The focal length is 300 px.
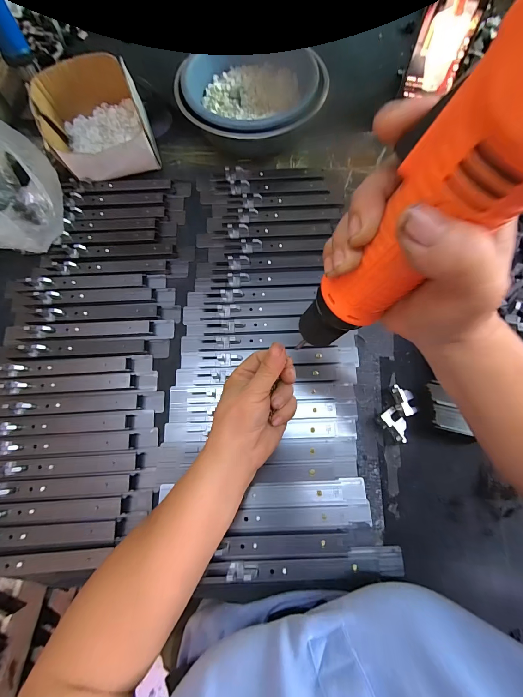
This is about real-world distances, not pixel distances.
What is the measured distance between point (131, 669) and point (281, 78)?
739 millimetres

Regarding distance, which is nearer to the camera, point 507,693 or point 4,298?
point 507,693

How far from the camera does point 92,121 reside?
1.551 ft

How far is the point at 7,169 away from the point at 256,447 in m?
0.511

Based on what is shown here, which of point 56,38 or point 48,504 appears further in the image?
point 56,38

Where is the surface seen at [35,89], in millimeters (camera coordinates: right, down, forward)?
(-317, -363, 420)

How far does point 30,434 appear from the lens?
13.13 inches

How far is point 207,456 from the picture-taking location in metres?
0.252

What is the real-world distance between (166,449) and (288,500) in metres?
0.146

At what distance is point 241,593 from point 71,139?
0.668 m

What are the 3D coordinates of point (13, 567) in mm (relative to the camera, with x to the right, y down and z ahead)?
(-242, 214, 292)

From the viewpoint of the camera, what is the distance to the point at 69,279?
15.83 inches

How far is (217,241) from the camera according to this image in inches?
16.81

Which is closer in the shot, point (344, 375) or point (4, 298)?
point (344, 375)

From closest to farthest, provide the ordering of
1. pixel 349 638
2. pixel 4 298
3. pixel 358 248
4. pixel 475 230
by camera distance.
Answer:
pixel 475 230 < pixel 358 248 < pixel 349 638 < pixel 4 298

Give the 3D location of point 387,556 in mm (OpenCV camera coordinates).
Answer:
(123, 203, 292)

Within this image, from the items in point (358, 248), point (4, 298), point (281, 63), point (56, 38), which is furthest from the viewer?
point (56, 38)

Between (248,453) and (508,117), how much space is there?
0.244m

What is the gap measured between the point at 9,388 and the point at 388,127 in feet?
1.441

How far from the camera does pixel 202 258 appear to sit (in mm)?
426

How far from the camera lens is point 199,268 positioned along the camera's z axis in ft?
1.379

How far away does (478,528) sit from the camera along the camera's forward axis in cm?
31.0

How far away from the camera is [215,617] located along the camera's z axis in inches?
12.05
